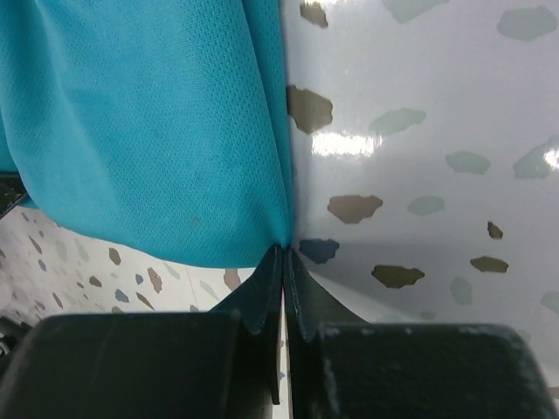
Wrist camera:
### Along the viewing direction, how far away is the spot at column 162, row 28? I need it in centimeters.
11.5 cm

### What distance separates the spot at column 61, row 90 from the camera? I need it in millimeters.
151 mm

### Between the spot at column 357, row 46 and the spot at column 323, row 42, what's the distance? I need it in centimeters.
1.1 cm

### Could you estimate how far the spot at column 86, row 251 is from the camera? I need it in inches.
10.2 in

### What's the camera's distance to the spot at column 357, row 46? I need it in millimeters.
100 mm

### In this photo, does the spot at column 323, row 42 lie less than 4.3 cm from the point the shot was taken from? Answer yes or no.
No

